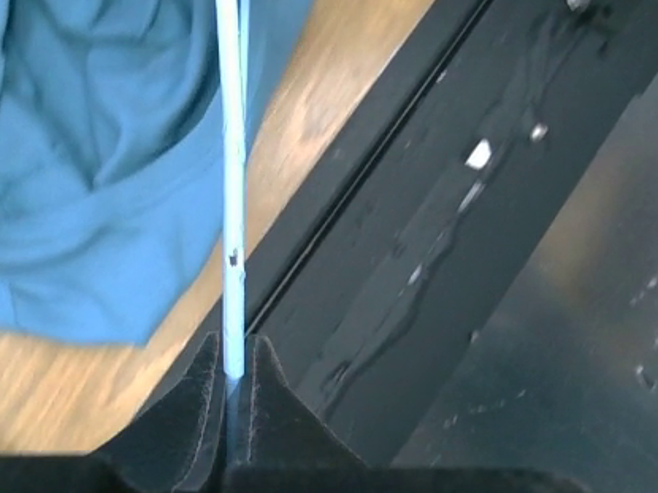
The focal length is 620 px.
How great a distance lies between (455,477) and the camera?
0.03 meters

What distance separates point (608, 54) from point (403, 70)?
150mm

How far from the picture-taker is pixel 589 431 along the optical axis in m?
0.45

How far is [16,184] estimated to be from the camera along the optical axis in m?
0.29

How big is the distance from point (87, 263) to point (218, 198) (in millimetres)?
79

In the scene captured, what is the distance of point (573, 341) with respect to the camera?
44.3 cm

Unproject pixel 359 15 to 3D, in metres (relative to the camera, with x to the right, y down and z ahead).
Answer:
(0.017, -0.138, 0.377)

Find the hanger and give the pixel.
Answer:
[229, 116]

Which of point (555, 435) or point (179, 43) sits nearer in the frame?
point (179, 43)

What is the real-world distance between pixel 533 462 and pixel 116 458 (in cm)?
42.0

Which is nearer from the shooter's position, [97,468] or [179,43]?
[97,468]

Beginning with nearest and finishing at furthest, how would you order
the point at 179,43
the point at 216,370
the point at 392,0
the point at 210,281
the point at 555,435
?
the point at 216,370 < the point at 179,43 < the point at 210,281 < the point at 392,0 < the point at 555,435

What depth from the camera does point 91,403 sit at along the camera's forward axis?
33.4cm

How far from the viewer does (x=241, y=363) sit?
0.381 ft

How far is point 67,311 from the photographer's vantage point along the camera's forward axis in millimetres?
304

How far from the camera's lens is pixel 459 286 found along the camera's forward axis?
409mm

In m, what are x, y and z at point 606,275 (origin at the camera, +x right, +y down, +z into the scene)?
(0.191, 0.020, 0.449)

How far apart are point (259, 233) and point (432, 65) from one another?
0.15 m
